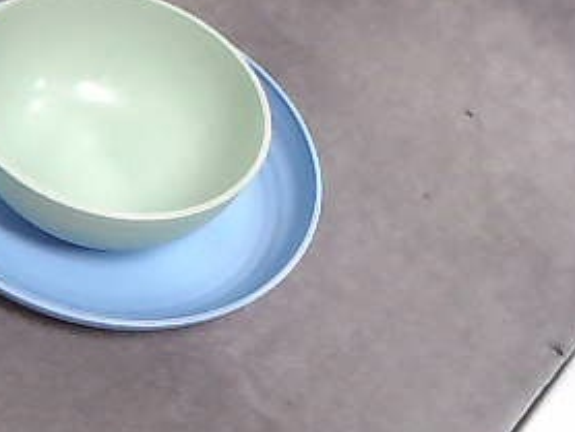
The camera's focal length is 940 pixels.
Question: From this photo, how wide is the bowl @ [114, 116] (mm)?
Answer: 136 mm.

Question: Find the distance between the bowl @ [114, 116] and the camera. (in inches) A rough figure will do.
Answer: 19 in.

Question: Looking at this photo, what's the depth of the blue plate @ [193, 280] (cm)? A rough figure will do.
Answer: 43 cm.

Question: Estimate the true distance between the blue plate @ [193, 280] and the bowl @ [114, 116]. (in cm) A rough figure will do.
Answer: 10 cm.

